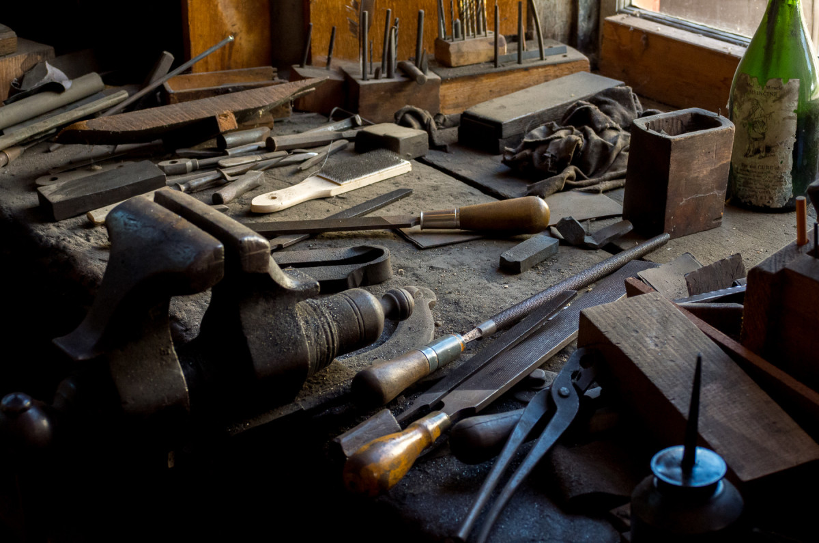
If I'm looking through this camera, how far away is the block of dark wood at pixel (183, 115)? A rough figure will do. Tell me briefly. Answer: 1242 mm from the camera.
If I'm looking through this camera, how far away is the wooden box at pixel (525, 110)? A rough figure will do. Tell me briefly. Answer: 1325 mm from the camera.
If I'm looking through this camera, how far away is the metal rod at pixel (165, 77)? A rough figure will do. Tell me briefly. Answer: 1373 mm from the camera.
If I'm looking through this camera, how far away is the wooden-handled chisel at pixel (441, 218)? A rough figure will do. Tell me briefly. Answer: 1064 mm from the camera.
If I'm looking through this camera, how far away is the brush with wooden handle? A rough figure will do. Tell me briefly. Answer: 1167 mm from the camera.
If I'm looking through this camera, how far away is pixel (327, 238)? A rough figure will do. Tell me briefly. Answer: 1075 mm from the camera.
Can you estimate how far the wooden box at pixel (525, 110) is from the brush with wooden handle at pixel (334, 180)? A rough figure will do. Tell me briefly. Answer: Close to 287 mm.
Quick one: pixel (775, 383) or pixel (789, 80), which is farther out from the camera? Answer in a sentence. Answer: I'd go with pixel (789, 80).
